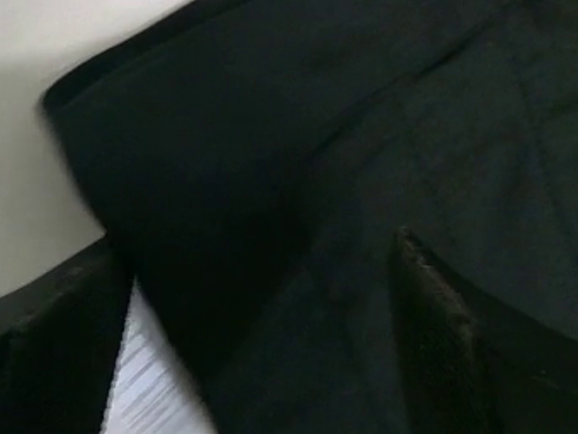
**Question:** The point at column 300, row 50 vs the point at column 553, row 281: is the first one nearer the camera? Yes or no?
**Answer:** yes

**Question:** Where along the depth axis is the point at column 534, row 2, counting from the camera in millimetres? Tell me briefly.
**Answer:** Looks like 187 mm.

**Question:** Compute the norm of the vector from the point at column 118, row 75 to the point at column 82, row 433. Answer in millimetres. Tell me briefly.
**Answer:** About 72 mm.

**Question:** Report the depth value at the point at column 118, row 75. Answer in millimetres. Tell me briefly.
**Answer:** Maybe 141 mm.

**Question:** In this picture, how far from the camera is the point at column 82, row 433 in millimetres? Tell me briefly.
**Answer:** Roughly 112 mm from the viewpoint.

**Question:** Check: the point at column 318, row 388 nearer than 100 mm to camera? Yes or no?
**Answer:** no

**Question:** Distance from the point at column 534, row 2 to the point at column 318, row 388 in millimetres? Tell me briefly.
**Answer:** Approximately 124 mm.

